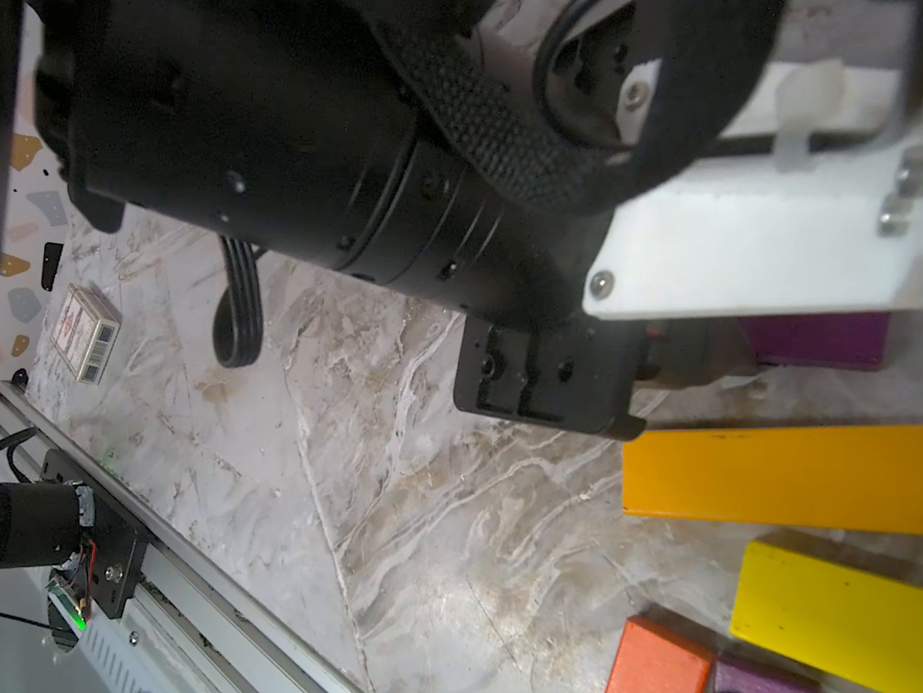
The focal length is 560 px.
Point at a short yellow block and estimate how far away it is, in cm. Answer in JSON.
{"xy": [901, 638], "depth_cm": 16.0}
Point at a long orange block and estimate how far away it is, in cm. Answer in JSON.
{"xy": [658, 666], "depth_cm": 19.5}
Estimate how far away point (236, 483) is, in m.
0.369
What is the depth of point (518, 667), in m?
0.237
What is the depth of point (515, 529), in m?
0.248
